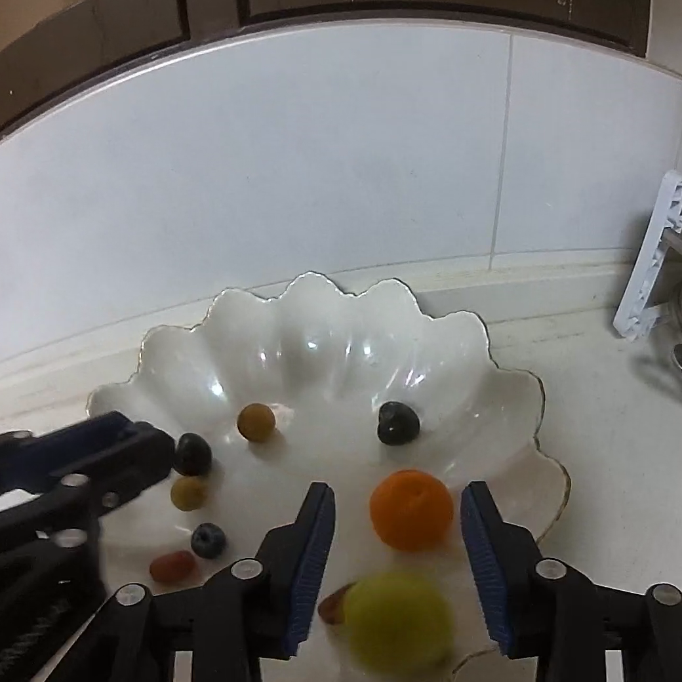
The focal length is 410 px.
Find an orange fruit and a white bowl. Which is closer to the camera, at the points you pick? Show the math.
Orange fruit: at (411, 505), depth ≈ 20.1 cm
White bowl: at (324, 355), depth ≈ 29.1 cm
Comparison: 20.1 < 29.1
Answer: orange fruit
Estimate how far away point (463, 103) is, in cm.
22.1
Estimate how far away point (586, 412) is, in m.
0.290
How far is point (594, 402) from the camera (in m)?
0.296
